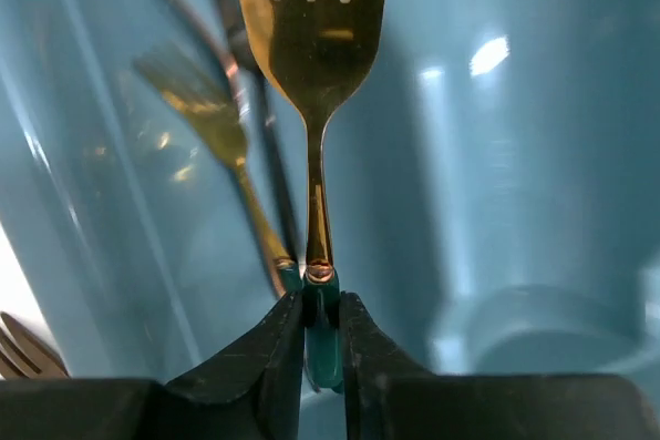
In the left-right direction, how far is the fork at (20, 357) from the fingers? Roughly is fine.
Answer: It's 0.15 m to the left.
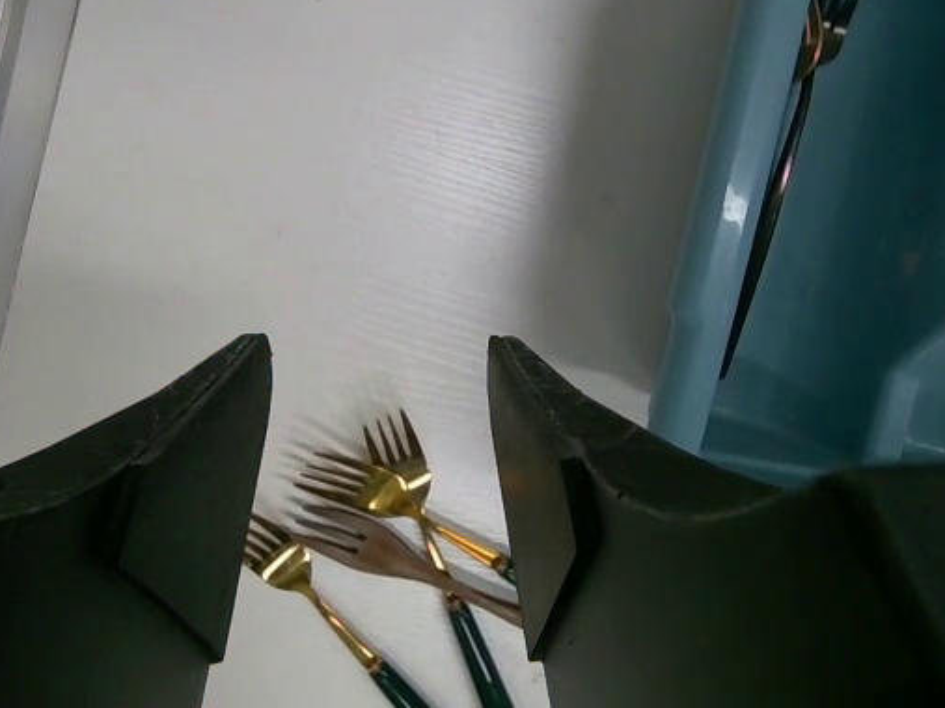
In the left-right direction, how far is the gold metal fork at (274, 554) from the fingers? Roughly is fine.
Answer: It's 0.05 m to the left.
